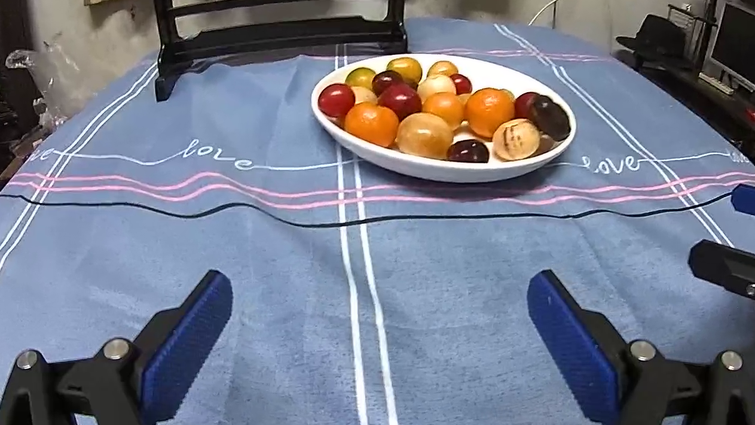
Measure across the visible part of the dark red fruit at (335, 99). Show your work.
True size ≈ 3.2 cm
Opposite edges: (323, 113), (349, 86)
Apparent size = √((349 − 323)² + (113 − 86)²) = 37 px
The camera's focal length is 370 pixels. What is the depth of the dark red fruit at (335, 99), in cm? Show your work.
Distance = focal length × true size ÷ apparent size = 370 × 3.2 ÷ 37 = 32.0 cm
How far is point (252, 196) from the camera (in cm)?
25.8
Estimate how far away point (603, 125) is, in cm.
36.2
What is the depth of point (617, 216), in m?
0.24
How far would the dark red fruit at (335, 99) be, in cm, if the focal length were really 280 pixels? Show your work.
Distance = focal length × true size ÷ apparent size = 280 × 3.2 ÷ 37 = 24.2 cm
